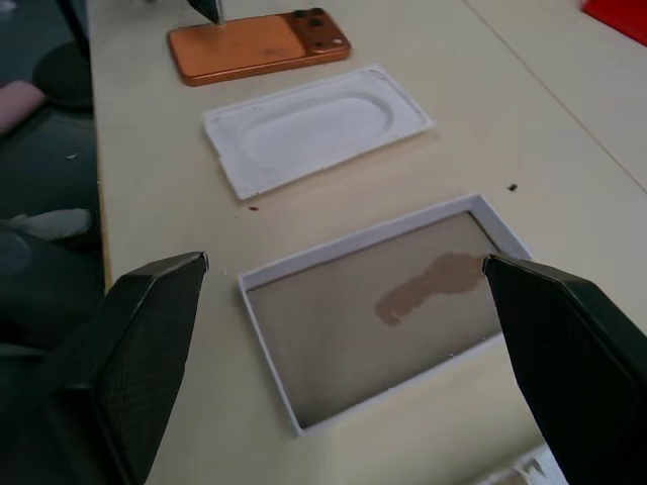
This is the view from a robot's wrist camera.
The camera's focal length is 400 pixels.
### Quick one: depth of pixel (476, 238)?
271 millimeters

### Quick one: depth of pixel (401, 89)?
357 millimeters

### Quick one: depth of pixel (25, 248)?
391 millimeters

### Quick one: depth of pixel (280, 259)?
245 millimeters

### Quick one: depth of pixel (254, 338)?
226 millimeters

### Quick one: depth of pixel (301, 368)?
215 millimeters

